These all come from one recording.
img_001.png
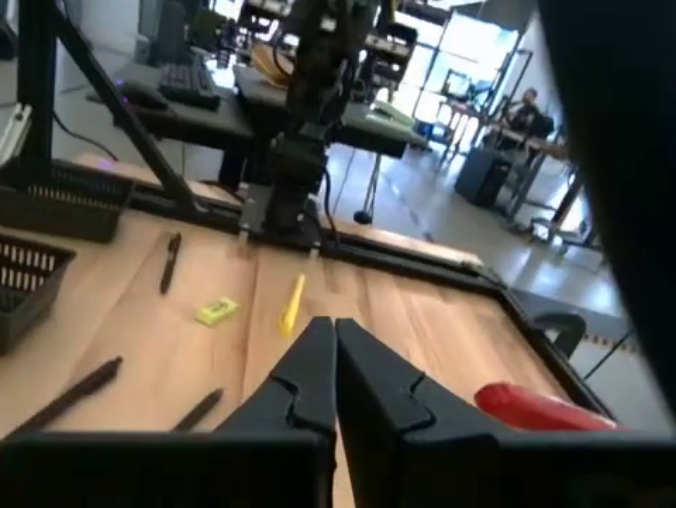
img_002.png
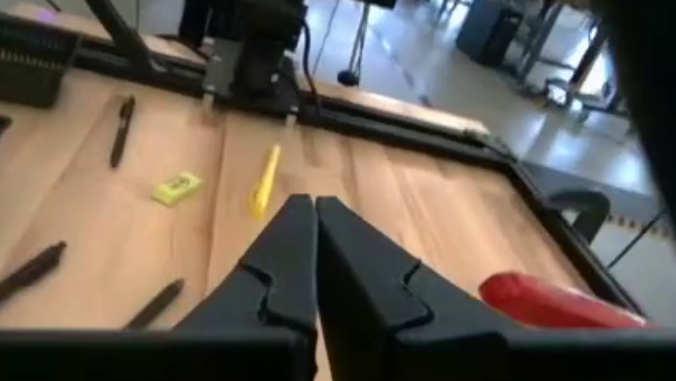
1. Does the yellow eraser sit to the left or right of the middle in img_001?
left
